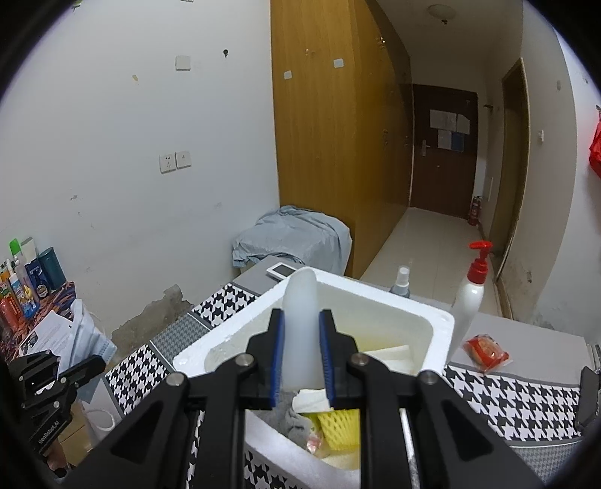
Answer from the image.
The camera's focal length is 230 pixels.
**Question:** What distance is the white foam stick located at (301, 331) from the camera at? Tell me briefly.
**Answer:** Looks like 12.1 centimetres.

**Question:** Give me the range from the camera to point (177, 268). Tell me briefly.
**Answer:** About 109.0 centimetres from the camera.

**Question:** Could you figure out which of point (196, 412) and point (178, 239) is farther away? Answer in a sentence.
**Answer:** Point (178, 239) is further away.

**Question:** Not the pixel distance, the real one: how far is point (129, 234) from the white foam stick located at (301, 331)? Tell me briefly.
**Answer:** About 105.7 centimetres, straight-line.

